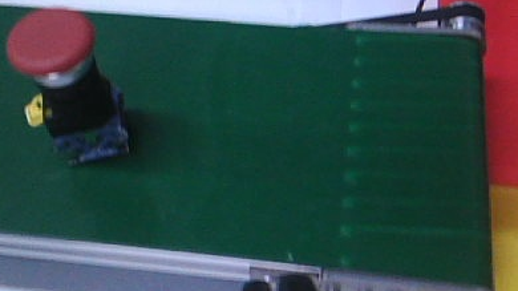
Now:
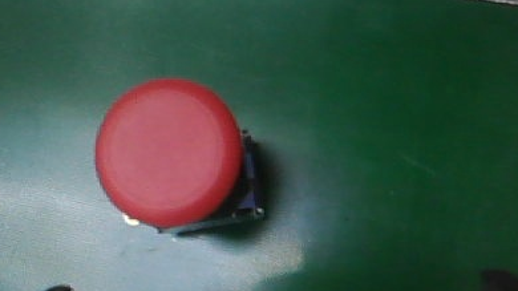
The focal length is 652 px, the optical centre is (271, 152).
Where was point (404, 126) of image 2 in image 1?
[342, 101]
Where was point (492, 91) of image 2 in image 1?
[399, 78]
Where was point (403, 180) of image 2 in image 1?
[344, 131]
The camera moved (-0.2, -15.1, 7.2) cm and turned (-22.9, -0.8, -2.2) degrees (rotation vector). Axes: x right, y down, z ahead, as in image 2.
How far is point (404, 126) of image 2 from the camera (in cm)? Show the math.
Match in image 1: (342, 101)
Lens distortion: small
Without the rotation = (342, 101) rotated by (22.9, 0.8, 2.2) degrees = (368, -182)
Shift in y = -182 - 126 = -308 px
Pixels from centre = -182 - 152 = -334 px
Depth = (focal length · move down - pixels from centre · move ahead) / shift = (652 · (-15.1) - (-334) · 7.2) / (-308) = (-9845.2 - (-2404.8)) / (-308) = -7440.4 / (-308) = 24.2 cm
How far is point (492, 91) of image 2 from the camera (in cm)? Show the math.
Match in image 1: (399, 78)
Lens distortion: small
Without the rotation = (399, 78) rotated by (22.9, 0.8, 2.2) degrees = (436, -209)
Shift in y = -209 - 91 = -300 px
Pixels from centre = -209 - 152 = -361 px
Depth = (focal length · move down - pixels from centre · move ahead) / shift = (652 · (-15.1) - (-361) · 7.2) / (-300) = (-9845.2 - (-2599.2)) / (-300) = -7246 / (-300) = 24.2 cm
